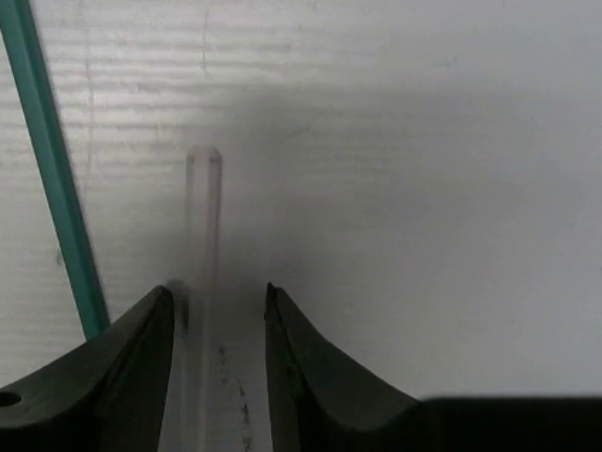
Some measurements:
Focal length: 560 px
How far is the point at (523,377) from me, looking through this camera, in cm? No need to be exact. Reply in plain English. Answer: The distance between the lens and the point at (523,377) is 16 centimeters.
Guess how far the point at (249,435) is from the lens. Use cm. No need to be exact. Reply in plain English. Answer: The distance from the camera to the point at (249,435) is 16 centimeters.
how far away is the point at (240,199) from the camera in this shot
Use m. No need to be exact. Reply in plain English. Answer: The point at (240,199) sits 0.14 meters from the camera.
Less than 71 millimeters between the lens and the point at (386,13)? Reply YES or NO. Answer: NO
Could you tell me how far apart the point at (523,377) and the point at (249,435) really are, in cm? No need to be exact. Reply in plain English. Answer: Straight-line distance, the point at (523,377) to the point at (249,435): 8 centimeters.
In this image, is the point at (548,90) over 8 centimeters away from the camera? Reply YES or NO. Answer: YES
